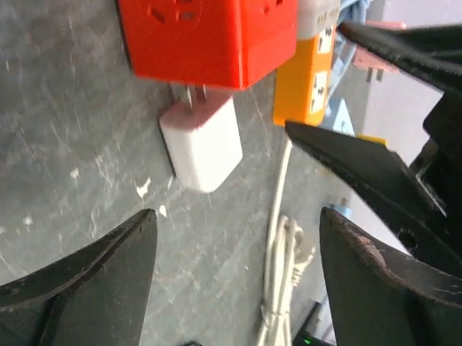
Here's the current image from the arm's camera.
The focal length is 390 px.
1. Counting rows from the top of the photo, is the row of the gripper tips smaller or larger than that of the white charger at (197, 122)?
Larger.
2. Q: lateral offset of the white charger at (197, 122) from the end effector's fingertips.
Left by 0.8 inches.
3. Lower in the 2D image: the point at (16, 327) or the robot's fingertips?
The point at (16, 327).
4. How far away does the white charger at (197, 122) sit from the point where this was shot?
7.7 inches.
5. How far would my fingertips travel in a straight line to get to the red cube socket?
3.1 inches.
